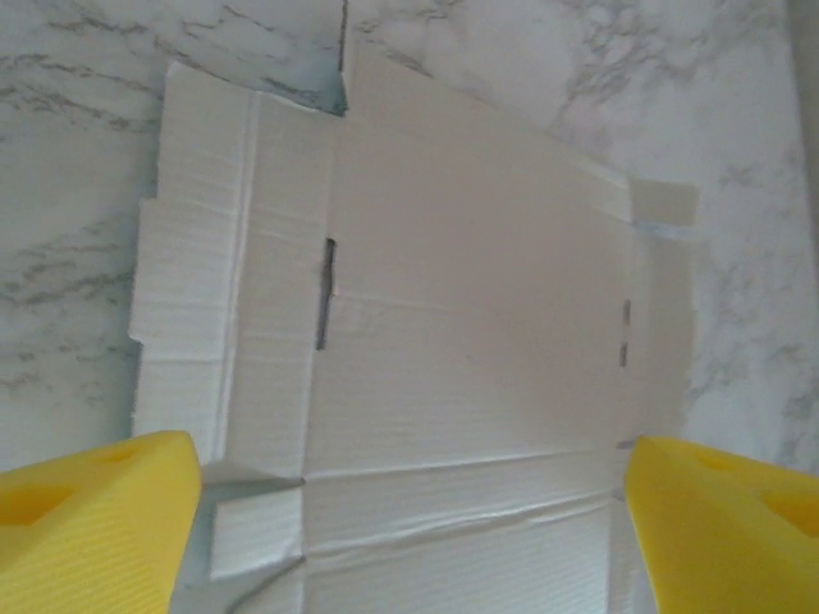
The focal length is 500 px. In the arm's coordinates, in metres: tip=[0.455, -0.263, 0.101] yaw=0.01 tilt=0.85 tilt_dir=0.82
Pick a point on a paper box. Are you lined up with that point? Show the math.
Paper box: pixel (407, 307)
Going straight down, the gripper lands at: (252, 405)
Gap right in the picture ~ 0.062 m
Gap up in the picture ~ 0.034 m
Picture right, in the arm's axes = (cos(yaw), sin(yaw)) = (cos(0.01), sin(0.01)) = (1.000, 0.010)
Picture up, in the arm's axes = (-sin(yaw), cos(yaw)) = (-0.010, 1.000)
Move = gap right * picture right + gap up * picture up = 0.062 * (1.000, 0.010) + 0.034 * (-0.010, 1.000) = (0.062, 0.035) m
Goal = tip + move = (0.455, -0.263) + (0.062, 0.035) = (0.517, -0.228) m
Distance to move = sqrt(0.062**2 + 0.035**2) = 0.071 m
Lined up (within 0.02 m)? 0.071 >= 0.02, so no
